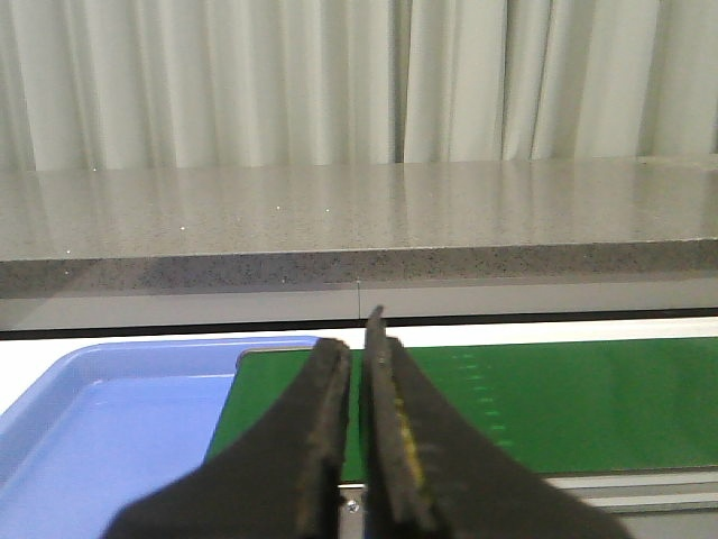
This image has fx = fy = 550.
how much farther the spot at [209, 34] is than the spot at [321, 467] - 103cm
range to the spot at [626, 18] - 110cm
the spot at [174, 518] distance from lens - 6cm
